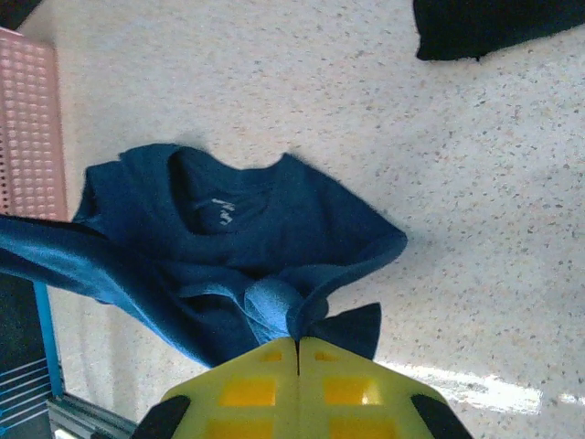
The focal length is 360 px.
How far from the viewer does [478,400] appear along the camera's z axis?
0.26 metres

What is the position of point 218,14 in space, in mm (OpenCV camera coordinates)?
(-79, -217, 368)

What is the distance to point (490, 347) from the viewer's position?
0.25 meters

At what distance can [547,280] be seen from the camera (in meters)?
0.23

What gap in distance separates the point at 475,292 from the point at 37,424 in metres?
0.94

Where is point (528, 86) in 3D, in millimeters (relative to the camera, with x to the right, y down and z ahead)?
(149, -87, 224)

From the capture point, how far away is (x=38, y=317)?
78.4cm

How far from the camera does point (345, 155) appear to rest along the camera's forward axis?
30.3 centimetres

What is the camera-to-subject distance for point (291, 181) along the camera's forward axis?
33.1 cm

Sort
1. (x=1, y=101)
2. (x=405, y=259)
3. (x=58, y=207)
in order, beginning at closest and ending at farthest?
1. (x=405, y=259)
2. (x=1, y=101)
3. (x=58, y=207)

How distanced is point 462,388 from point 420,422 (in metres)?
0.26

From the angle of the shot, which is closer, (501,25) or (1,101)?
(501,25)

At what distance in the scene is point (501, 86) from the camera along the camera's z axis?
0.763ft

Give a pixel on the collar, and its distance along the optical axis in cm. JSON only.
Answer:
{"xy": [221, 210], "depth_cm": 39.4}

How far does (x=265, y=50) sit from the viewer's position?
33.8 centimetres

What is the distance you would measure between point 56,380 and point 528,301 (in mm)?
909

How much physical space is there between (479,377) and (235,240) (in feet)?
0.81

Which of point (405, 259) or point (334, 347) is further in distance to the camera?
point (405, 259)
